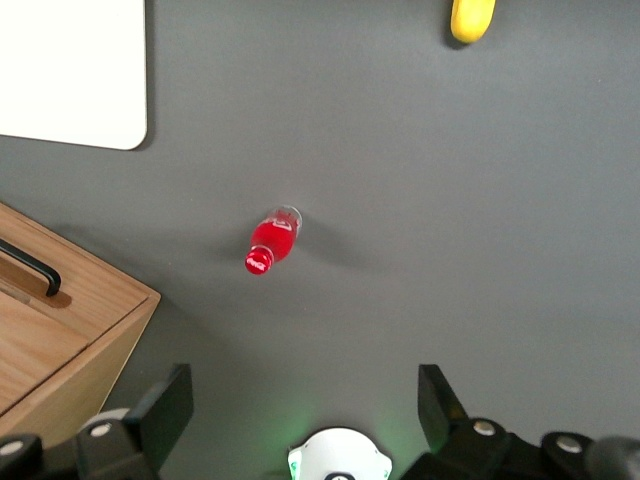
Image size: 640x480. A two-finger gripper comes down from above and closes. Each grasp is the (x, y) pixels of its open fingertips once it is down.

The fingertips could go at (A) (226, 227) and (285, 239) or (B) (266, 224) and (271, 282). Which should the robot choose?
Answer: B

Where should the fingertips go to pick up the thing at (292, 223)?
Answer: [[234, 248], [291, 259]]

